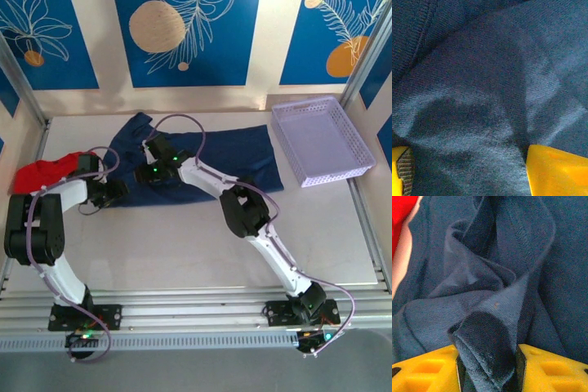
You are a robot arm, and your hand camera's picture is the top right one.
Q1. The ribbed hem at column 406, row 24 within 40 millimetres of the fingers' ends?
A1. no

